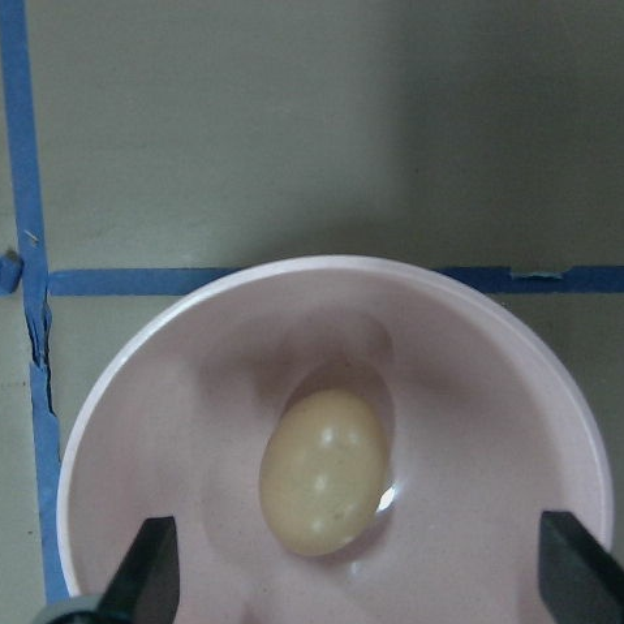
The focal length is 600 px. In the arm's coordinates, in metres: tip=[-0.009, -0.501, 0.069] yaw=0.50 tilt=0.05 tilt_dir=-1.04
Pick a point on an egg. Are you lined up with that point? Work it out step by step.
Egg: pixel (325, 456)
Where the gripper would land: (345, 478)
Gap right in the picture ≈ -0.006 m
Gap up in the picture ≈ 0.007 m
Picture right, in the arm's axes = (cos(yaw), sin(yaw)) = (cos(0.50), sin(0.50)) = (0.878, 0.479)
Picture up, in the arm's axes = (-sin(yaw), cos(yaw)) = (-0.479, 0.878)
Move = gap right × picture right + gap up × picture up = -0.006 × (0.878, 0.479) + 0.007 × (-0.479, 0.878) = (-0.009, 0.003) m
Goal = tip + move = (-0.009, -0.501) + (-0.009, 0.003) = (-0.018, -0.498) m
Distance to move = √((-0.009)² + 0.003²) = 0.009 m
Lined up (within 0.02 m)? 0.009 < 0.02, so yes
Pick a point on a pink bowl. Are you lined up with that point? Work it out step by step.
Pink bowl: pixel (495, 442)
Where the gripper would land: (345, 478)
Gap right in the picture ≈ 0.050 m
Gap up in the picture ≈ 0.009 m
Picture right, in the arm's axes = (cos(yaw), sin(yaw)) = (cos(0.50), sin(0.50)) = (0.878, 0.479)
Picture up, in the arm's axes = (-sin(yaw), cos(yaw)) = (-0.479, 0.878)
Move = gap right × picture right + gap up × picture up = 0.050 × (0.878, 0.479) + 0.009 × (-0.479, 0.878) = (0.040, 0.032) m
Goal = tip + move = (-0.009, -0.501) + (0.040, 0.032) = (0.031, -0.469) m
Distance to move = √(0.040² + 0.032²) = 0.051 m
Lined up (within 0.02 m)? 0.051 ≥ 0.02, so no
